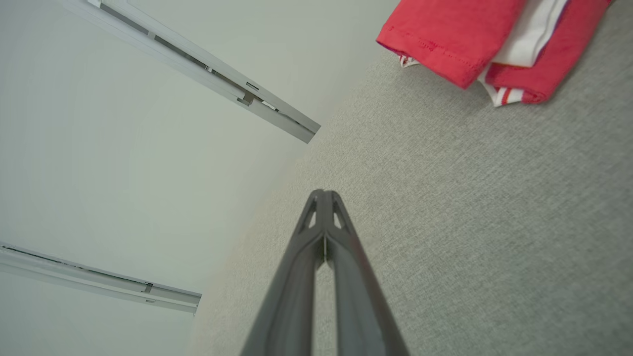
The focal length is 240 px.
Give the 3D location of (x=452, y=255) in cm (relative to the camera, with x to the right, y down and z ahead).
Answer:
(8.4, 4.9, 15.0)

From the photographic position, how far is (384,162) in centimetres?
23.4

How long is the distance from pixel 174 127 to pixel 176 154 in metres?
0.06

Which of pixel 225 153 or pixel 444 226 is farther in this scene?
pixel 225 153

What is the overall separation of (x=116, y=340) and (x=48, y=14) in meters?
0.90

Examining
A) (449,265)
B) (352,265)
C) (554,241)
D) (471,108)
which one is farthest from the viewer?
(471,108)

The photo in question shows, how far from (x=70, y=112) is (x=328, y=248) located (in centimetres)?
57.8

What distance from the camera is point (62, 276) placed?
62.0 centimetres

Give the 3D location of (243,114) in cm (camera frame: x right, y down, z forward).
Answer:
(-14.4, -12.3, 48.5)

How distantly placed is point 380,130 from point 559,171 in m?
0.16

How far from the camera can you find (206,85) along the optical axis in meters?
0.44

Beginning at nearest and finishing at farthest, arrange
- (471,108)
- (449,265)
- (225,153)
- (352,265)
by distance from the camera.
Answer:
(352,265) → (449,265) → (471,108) → (225,153)

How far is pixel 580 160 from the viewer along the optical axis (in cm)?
11.6

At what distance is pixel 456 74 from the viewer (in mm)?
150

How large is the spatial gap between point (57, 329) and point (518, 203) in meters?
1.16

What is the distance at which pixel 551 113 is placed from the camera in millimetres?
134

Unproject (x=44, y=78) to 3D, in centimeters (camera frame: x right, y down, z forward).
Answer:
(-45.9, -16.5, 38.6)

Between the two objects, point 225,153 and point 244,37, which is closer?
point 244,37

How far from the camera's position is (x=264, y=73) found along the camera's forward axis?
0.45m

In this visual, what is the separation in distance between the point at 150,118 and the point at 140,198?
0.19 m

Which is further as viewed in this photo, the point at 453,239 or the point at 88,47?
the point at 88,47

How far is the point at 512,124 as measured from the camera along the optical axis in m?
0.15

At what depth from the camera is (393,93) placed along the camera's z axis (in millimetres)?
273
